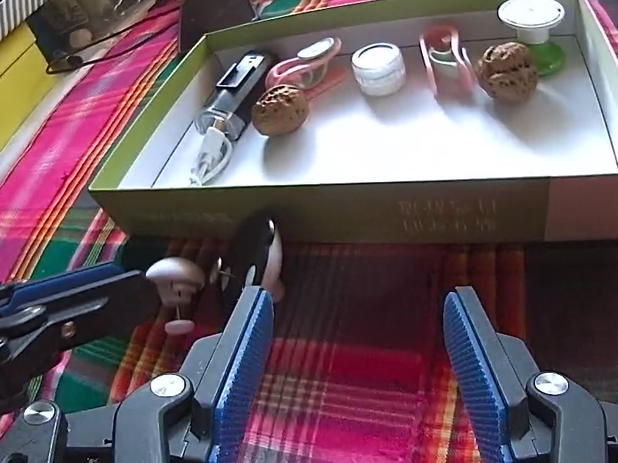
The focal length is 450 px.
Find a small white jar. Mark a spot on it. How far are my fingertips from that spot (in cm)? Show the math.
Where the fingertips would meet: at (357, 308), depth ≈ 12.9 cm
Small white jar: at (378, 68), depth ≈ 22.8 cm
Forward = object depth - fingertip depth = 22.8 - 12.9 = 9.9 cm
Right of the fingertips ≈ 1.1 cm
Down from the fingertips ≈ -9.6 cm
Straight-line distance = sqrt(forward^2 + right^2 + down^2) = sqrt(9.9^2 + 1.1^2 + (-9.6)^2) = 13.8 cm
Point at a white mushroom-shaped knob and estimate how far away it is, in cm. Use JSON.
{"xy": [176, 276], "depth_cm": 16.4}
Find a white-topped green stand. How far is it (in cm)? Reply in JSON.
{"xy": [534, 23], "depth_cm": 19.5}
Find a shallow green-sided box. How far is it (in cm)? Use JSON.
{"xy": [329, 217], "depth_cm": 16.6}
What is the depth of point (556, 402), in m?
0.070
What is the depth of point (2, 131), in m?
0.390
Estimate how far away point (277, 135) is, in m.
0.240
